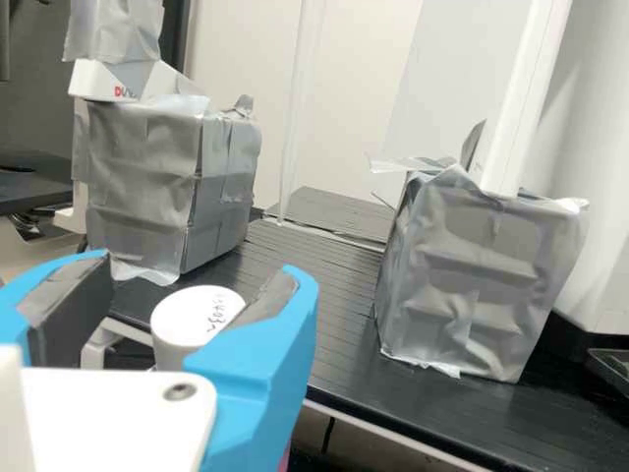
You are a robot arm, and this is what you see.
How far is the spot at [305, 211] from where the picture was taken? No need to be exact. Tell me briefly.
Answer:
Seen from the camera, the spot at [305, 211] lies at a depth of 0.60 m.
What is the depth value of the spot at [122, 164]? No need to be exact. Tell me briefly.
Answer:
Measured from the camera, the spot at [122, 164] is 0.31 m away.
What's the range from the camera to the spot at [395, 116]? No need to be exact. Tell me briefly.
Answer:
The spot at [395, 116] has a depth from the camera of 0.54 m.
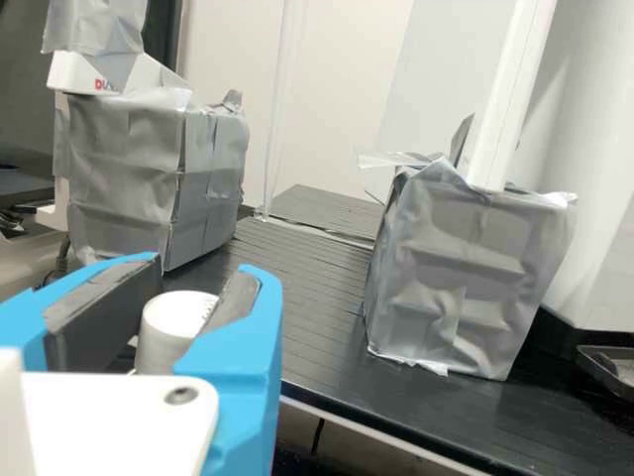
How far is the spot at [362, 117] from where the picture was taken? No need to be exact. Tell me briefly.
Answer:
Seen from the camera, the spot at [362, 117] lies at a depth of 1.02 m.
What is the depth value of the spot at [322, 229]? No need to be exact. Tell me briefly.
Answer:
Measured from the camera, the spot at [322, 229] is 0.52 m away.
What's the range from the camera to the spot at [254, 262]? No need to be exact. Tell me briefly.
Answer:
The spot at [254, 262] has a depth from the camera of 0.37 m.
